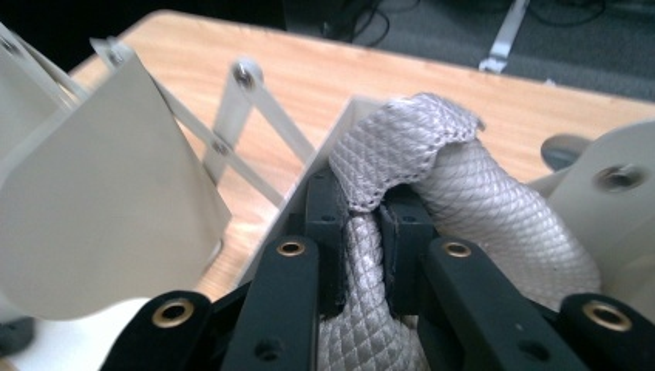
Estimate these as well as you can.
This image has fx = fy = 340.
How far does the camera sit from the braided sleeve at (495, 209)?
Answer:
95 millimeters.
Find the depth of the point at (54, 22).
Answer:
743 millimeters.
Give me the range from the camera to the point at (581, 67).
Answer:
1225 millimeters.
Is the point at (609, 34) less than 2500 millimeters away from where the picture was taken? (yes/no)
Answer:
Yes.
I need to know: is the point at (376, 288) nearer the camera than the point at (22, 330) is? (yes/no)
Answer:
Yes.
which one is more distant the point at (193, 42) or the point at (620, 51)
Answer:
The point at (620, 51).
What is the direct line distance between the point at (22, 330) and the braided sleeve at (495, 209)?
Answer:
284 millimeters.
